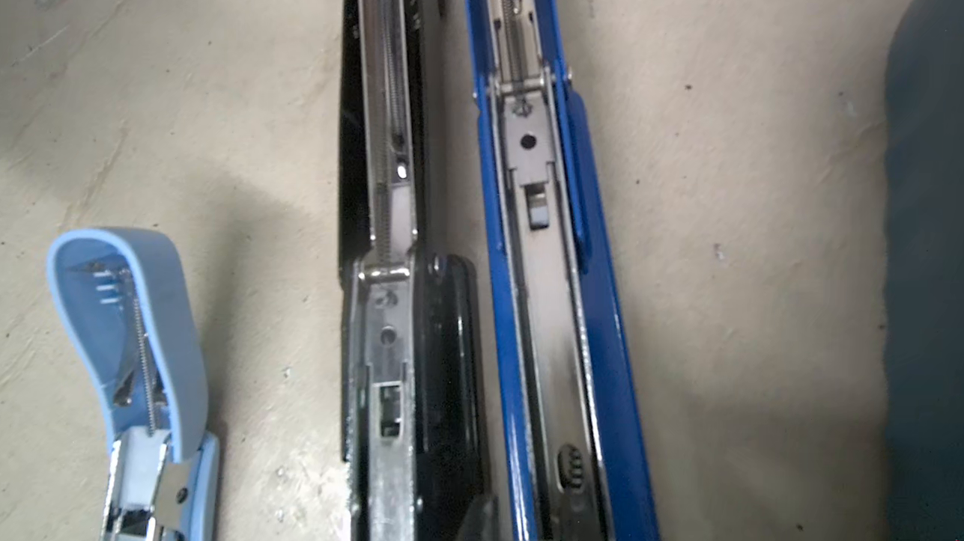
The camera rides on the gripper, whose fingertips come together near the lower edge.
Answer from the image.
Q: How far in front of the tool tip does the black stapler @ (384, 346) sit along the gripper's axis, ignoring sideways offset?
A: 3.5 cm
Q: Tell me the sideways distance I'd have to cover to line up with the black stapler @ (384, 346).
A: 3.2 cm to the left
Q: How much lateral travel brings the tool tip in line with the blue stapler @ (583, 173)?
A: 1.6 cm to the right
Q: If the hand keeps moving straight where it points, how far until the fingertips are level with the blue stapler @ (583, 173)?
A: 6.5 cm
